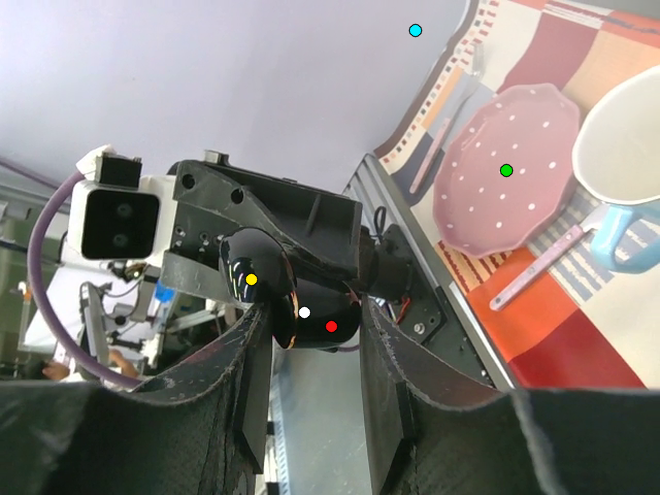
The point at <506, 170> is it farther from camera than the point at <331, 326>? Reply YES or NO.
YES

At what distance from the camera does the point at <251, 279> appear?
about 137 mm

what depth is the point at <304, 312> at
about 135 mm

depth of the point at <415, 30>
about 634 mm

